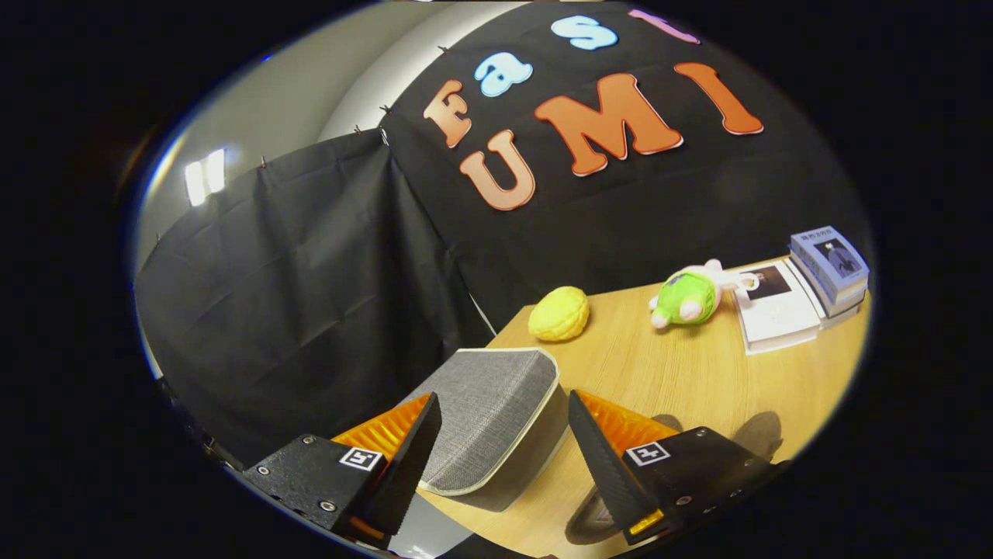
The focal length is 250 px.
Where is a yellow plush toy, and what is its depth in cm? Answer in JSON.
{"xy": [560, 315], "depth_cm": 58.3}
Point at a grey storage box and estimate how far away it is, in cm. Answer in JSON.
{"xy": [494, 385], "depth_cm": 29.8}
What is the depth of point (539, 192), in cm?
80.4
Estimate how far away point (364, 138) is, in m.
1.10
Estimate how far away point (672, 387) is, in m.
0.32
